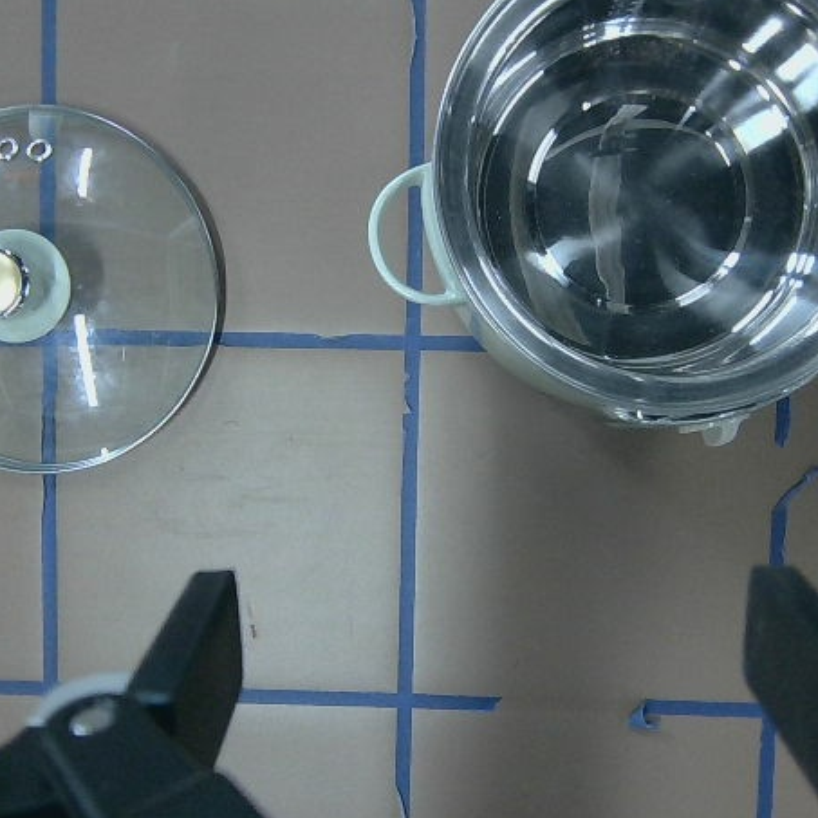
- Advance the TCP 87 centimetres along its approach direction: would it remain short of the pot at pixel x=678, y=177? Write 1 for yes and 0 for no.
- 0
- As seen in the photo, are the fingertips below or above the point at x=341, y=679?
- above
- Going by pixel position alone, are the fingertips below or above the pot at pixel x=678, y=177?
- below
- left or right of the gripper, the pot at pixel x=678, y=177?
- right
